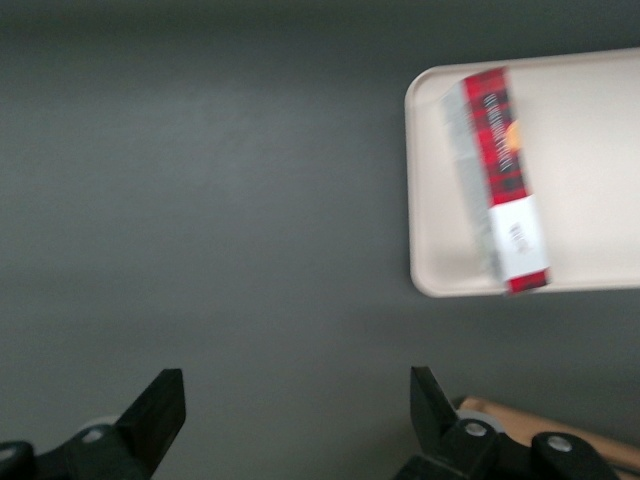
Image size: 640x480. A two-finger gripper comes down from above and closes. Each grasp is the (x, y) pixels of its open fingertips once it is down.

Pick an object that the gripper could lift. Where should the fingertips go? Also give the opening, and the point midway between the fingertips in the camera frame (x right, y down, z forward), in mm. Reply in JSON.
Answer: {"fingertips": [[460, 188], [529, 182]], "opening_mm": 67, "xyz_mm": [172, -60, 386]}

